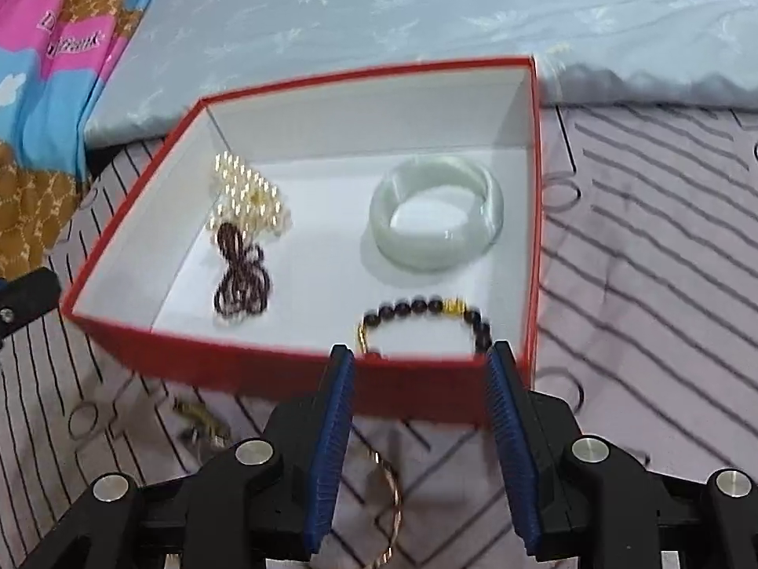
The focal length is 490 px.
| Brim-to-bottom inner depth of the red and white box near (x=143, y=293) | 64 mm |
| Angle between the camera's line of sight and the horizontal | 52° |
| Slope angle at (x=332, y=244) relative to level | 2° |
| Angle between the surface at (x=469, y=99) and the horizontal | 87° |
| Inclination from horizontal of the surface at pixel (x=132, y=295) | 89° |
